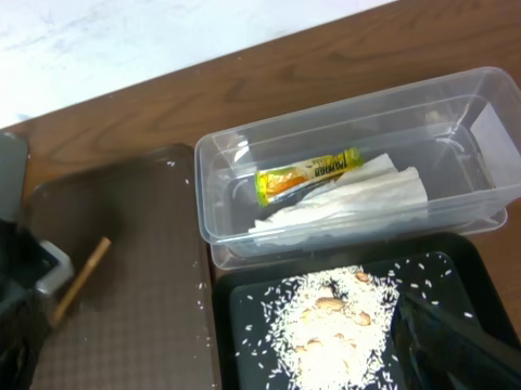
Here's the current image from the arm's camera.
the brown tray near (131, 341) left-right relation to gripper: left
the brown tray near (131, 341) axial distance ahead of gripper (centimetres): 24.5
